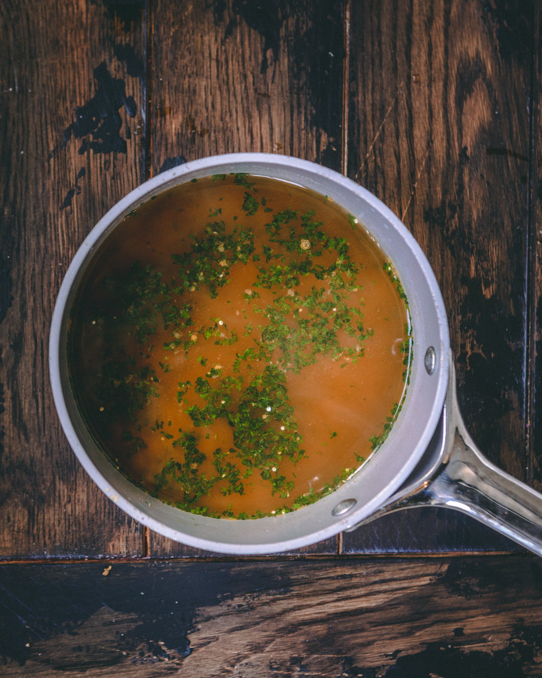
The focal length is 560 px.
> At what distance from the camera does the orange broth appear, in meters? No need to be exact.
0.30
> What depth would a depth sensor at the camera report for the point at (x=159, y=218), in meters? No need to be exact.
0.29
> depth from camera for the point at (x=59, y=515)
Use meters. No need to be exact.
0.33
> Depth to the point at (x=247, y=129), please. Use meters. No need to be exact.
0.33
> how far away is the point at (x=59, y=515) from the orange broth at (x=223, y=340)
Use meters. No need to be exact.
0.15
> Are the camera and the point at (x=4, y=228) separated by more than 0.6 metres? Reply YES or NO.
NO
